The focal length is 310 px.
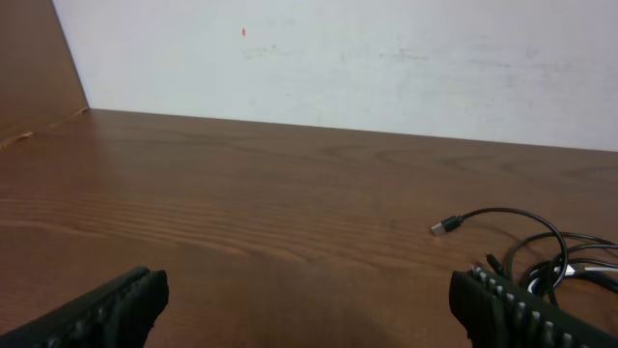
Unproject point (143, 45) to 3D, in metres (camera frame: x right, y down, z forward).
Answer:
(-0.318, -0.243, 0.588)

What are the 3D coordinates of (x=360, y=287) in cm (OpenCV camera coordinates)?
(4.7, 10.8, 29.9)

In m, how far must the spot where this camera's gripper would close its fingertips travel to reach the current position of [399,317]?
0.214

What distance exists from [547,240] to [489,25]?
345 millimetres

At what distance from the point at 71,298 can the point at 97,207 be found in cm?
14.1

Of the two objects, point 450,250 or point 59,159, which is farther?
point 59,159

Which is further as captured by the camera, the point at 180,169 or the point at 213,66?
the point at 213,66

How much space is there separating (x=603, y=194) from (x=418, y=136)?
0.926 ft

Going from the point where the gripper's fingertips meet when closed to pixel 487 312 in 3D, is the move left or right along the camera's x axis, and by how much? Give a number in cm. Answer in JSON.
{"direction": "right", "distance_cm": 4.4}

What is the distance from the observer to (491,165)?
1.676ft

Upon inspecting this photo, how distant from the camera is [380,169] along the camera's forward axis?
0.490 m

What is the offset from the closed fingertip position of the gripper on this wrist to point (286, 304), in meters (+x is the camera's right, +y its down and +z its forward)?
(-0.022, 0.082, 0.186)

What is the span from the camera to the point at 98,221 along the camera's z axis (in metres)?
0.365

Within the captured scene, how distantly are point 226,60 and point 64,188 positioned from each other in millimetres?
333

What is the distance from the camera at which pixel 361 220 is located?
0.383 meters

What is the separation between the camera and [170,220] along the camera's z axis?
371 millimetres

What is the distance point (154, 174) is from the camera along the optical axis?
458 millimetres

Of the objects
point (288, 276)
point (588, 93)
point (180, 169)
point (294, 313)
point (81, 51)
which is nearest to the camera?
point (294, 313)

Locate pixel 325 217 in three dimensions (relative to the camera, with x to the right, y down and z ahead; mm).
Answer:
(18, 53, 386)

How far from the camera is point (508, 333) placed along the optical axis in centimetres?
6.9

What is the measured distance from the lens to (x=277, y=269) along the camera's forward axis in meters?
0.314

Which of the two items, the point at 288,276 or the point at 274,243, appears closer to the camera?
the point at 288,276

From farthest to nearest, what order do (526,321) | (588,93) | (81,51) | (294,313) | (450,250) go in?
(81,51), (588,93), (450,250), (294,313), (526,321)

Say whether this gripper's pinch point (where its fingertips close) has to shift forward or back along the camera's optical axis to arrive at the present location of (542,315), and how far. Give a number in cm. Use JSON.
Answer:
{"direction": "back", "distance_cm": 3.0}

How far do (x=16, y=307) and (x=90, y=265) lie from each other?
5.8 centimetres

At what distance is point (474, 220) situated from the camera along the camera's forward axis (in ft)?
1.280

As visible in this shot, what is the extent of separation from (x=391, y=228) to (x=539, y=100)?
40.1cm
